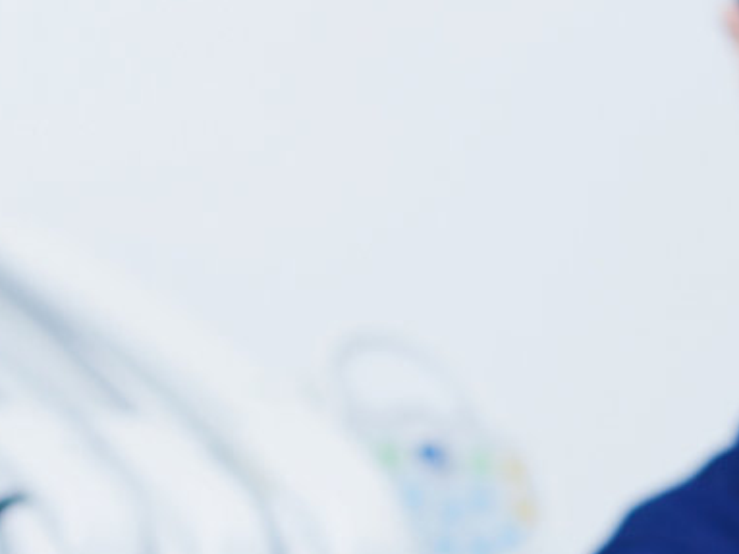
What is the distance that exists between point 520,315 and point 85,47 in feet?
1.21

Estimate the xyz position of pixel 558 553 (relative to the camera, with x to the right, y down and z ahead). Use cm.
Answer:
(13, 19, 183)

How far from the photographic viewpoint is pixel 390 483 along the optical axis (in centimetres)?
110

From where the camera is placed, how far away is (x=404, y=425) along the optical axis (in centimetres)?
119

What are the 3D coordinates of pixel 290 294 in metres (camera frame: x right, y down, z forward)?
(-0.05, 0.01, 1.70)

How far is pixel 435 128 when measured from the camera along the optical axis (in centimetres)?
178

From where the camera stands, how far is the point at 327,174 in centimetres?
173

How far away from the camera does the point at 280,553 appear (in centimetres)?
102

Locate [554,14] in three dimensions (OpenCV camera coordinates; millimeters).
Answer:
(131, -187, 1857)

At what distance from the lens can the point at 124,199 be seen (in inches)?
64.6

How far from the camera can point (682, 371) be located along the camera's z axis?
1909 mm

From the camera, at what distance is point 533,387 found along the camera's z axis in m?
1.82

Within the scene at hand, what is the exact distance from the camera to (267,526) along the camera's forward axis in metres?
1.02
